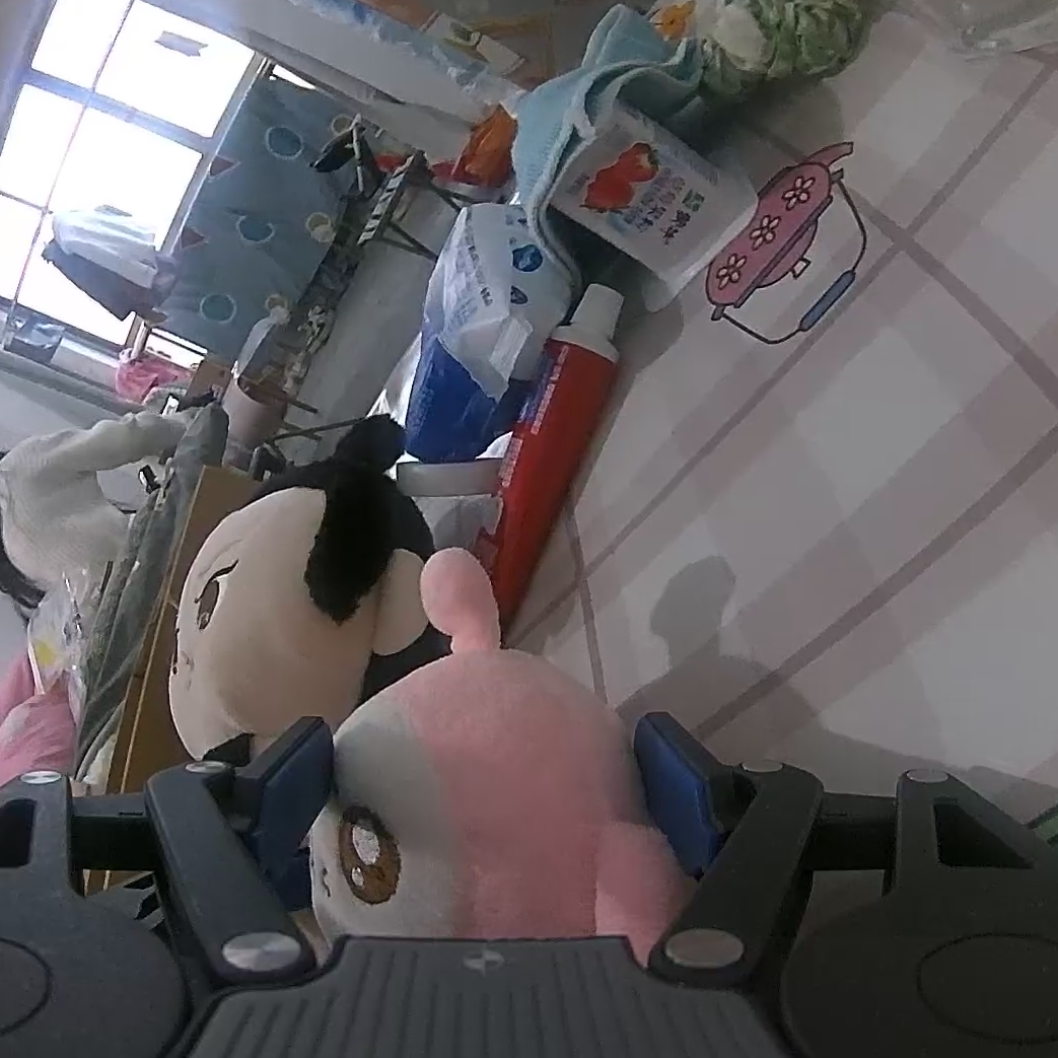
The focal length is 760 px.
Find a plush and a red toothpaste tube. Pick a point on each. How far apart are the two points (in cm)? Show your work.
Plush: pixel (299, 601), depth ≈ 25.4 cm
Red toothpaste tube: pixel (565, 408), depth ≈ 26.4 cm
Gap across the image ≈ 11.4 cm
Depth gap = 26.4 − 25.4 = 1.0 cm
Total distance = √(gap across the image² + depth gap²) = √(11.4² + 1.0²) = 11.4 cm
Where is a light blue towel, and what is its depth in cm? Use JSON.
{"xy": [632, 65], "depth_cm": 21.1}
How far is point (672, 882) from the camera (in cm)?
10.1
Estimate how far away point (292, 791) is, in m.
0.106
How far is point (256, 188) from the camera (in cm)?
344.4
